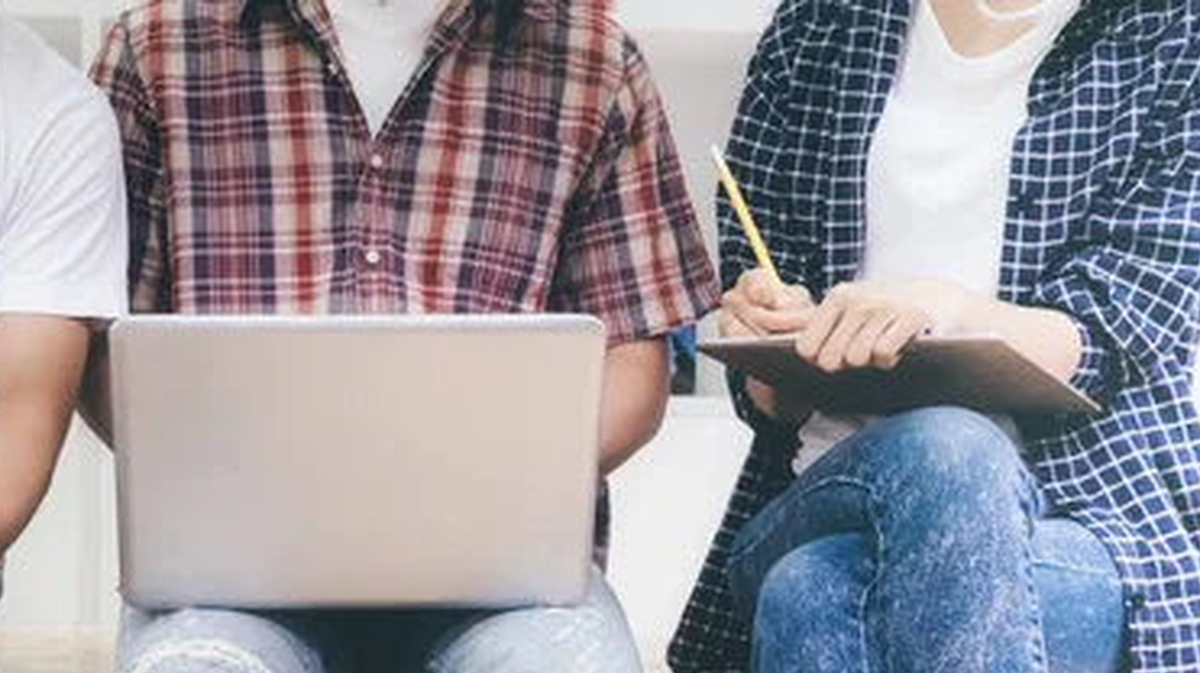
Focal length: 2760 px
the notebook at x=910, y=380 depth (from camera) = 2.08 m
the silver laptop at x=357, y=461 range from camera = 1.89 m
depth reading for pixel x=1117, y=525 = 2.17 m
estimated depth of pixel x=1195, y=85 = 2.20 m
